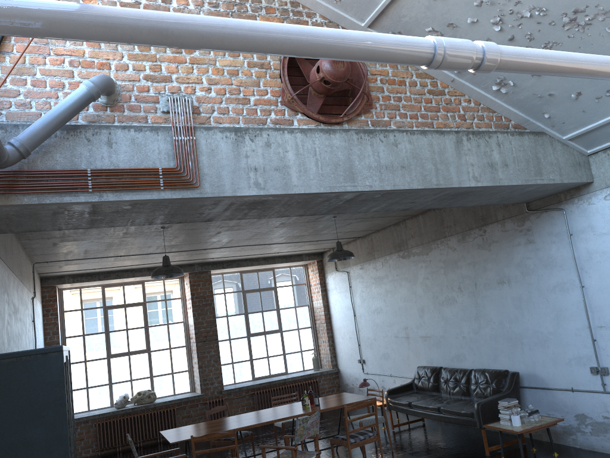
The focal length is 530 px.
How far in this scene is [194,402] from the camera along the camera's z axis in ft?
40.3

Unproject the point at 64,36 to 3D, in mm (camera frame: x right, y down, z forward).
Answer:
(-627, -502, 1379)

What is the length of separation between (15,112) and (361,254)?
8893 mm

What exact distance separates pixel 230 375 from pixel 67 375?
30.4 ft

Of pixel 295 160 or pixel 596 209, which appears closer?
pixel 295 160

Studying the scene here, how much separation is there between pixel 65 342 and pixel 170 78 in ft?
30.5

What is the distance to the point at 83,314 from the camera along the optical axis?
12487 millimetres

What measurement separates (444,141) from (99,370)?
1003 cm

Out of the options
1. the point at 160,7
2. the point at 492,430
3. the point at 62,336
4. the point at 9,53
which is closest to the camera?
the point at 9,53

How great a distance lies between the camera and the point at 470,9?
5.15 metres

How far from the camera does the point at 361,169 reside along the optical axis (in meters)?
5.41

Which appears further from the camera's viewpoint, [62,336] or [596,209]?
[62,336]

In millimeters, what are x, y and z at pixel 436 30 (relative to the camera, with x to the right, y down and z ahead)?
(1373, -2076, 5520)

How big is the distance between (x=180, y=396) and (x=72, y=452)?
8.43 metres

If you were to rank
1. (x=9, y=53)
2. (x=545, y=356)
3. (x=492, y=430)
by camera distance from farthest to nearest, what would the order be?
1. (x=492, y=430)
2. (x=545, y=356)
3. (x=9, y=53)

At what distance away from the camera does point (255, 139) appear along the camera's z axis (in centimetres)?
502

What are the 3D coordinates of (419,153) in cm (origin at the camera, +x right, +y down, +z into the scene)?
(124, -82, 574)

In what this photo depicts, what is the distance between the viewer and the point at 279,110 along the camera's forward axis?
531 cm

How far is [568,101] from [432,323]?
5.20 meters

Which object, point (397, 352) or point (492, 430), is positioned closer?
point (492, 430)

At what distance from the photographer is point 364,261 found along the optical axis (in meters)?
12.2

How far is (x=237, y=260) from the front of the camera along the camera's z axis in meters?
13.3

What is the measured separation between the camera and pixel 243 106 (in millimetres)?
5161
